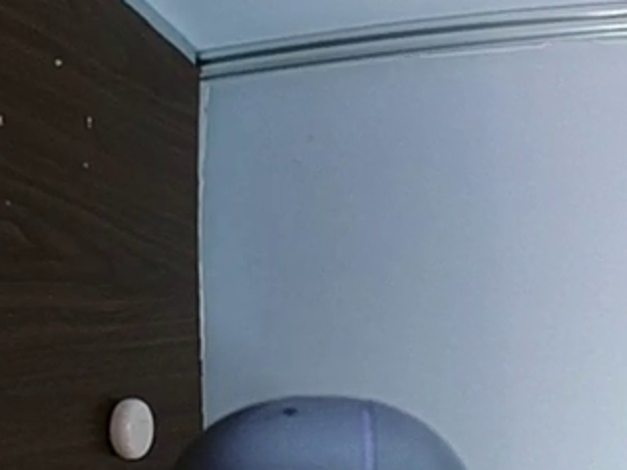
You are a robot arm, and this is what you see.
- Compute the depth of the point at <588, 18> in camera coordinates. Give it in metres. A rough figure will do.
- 0.68m
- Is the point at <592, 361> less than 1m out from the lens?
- yes
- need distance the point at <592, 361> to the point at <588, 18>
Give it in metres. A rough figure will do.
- 0.38m
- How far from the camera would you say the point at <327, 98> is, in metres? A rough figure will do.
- 0.76m
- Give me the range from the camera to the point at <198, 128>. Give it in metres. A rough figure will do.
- 0.73m
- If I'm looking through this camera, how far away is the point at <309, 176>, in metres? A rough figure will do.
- 0.75m
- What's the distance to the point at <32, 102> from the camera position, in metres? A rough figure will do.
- 0.44m
